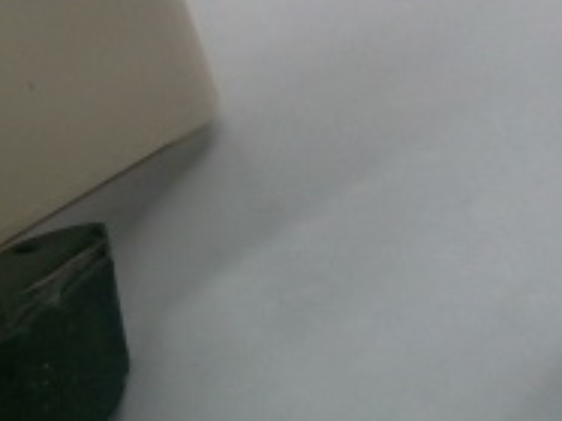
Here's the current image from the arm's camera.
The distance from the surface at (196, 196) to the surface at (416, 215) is 0.033 m.
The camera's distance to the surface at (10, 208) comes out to 0.094 m.
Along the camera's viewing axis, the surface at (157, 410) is 0.085 m out.
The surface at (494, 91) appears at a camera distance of 0.103 m.
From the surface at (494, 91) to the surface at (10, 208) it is 0.073 m.
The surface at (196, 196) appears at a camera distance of 0.101 m.
